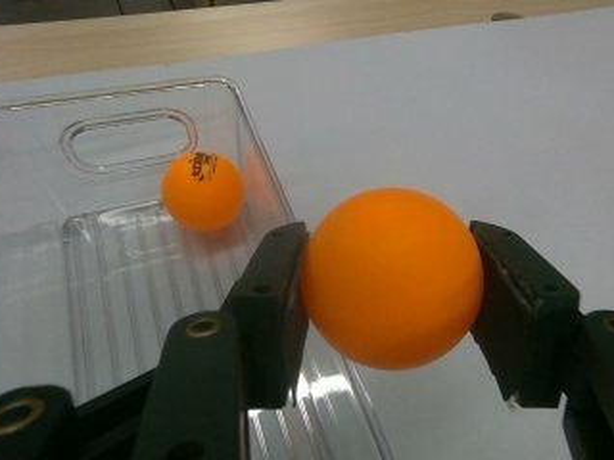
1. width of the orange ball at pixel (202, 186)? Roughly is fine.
~4 centimetres
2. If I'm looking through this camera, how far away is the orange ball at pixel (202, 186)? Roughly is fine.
~19 centimetres
